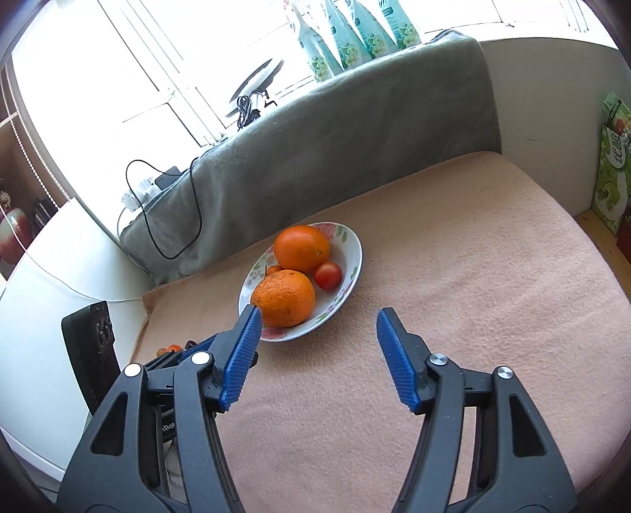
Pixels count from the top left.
The z-distance from the camera to the spot at pixel (474, 193) is twenty-six centimetres.
Given the plate at (353, 253) and the spot at pixel (384, 49), the farther one from the lens is the spot at pixel (384, 49).
Seen from the camera, the spot at pixel (295, 104) lies at a depth of twenty-eight centimetres.
